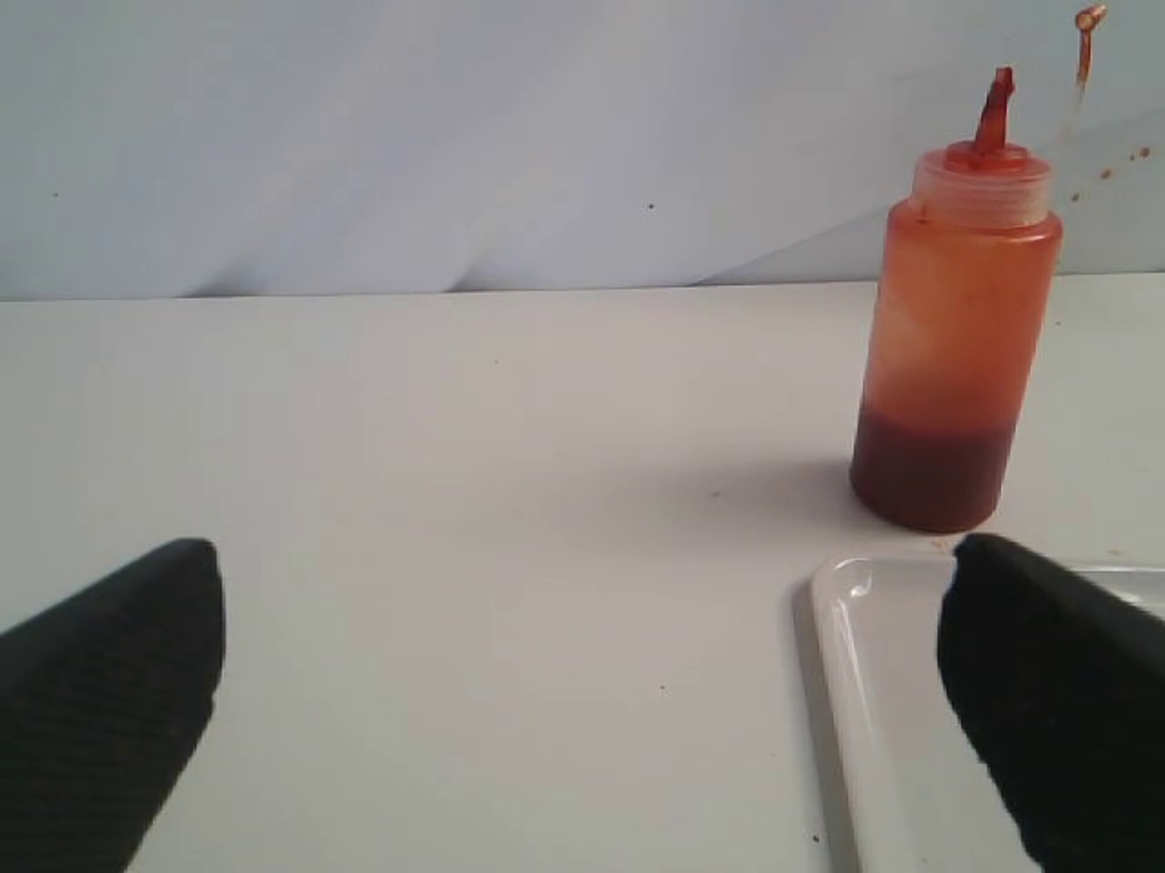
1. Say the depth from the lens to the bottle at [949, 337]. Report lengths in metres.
0.396 m or so.
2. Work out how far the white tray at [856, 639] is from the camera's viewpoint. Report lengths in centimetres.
Roughly 38.5 cm.
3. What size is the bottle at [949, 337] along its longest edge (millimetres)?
About 212 mm, I think.
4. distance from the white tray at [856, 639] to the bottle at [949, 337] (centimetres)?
13.8 cm
